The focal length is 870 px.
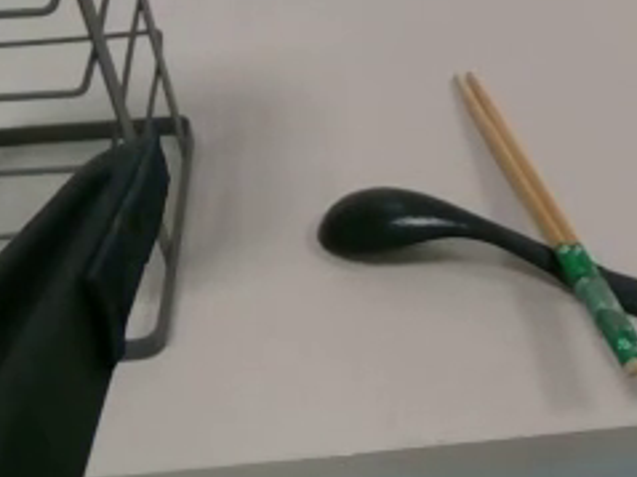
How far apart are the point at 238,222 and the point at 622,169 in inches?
7.57

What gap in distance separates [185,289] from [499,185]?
157mm

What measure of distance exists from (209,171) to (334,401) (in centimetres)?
15.9

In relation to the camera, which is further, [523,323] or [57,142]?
[57,142]

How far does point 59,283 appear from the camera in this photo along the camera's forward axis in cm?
10.2

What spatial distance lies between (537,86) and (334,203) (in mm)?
148

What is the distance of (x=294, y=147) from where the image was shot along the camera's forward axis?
46.3cm

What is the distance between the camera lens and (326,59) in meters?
0.525

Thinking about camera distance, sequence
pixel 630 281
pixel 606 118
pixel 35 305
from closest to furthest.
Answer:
pixel 35 305 → pixel 630 281 → pixel 606 118

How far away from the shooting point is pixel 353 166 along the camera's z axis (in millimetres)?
448

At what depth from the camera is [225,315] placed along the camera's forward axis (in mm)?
383

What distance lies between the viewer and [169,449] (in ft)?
1.108

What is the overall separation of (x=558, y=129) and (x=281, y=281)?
0.573 feet

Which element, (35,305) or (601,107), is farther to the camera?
(601,107)

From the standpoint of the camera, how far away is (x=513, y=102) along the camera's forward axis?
1.571 feet

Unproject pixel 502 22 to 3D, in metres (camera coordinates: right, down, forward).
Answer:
(0.116, -0.137, 0.543)

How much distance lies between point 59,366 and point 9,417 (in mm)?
12

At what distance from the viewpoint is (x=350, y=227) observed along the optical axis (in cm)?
39.2

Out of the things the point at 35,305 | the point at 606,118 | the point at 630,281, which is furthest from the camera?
the point at 606,118

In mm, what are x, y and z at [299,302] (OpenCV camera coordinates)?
(-7, 28, 384)

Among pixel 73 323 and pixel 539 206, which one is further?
pixel 539 206

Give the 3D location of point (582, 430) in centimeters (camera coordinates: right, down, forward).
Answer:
(9.9, 7.3, 32.3)

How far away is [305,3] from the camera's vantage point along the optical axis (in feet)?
1.892
